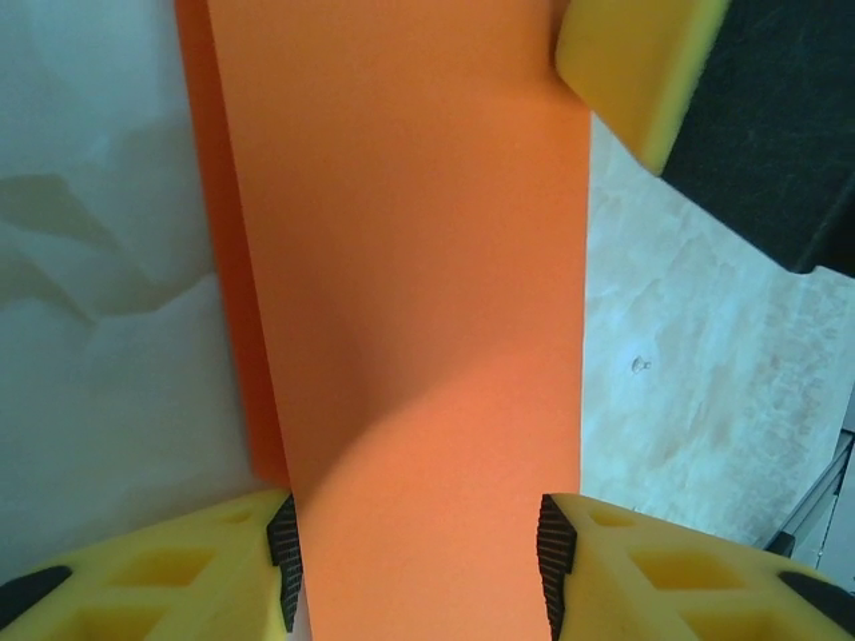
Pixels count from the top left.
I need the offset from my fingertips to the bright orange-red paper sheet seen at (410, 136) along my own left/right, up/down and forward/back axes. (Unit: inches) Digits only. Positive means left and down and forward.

(+0.1, -2.4, +1.3)

